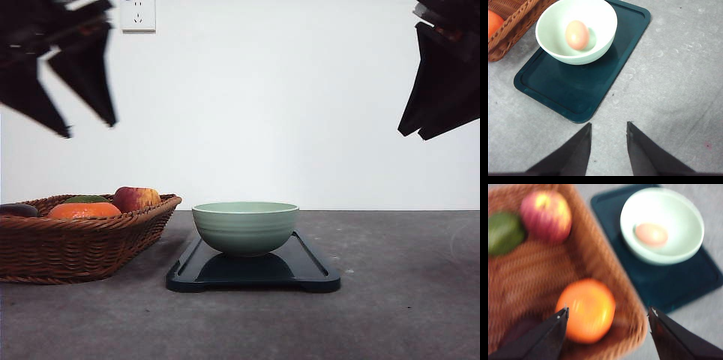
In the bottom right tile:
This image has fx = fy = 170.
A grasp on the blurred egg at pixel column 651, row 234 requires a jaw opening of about 0.064 m.
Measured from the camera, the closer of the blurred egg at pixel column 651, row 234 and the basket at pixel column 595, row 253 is the basket.
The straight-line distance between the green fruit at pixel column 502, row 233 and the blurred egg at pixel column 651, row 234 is 0.242 m.
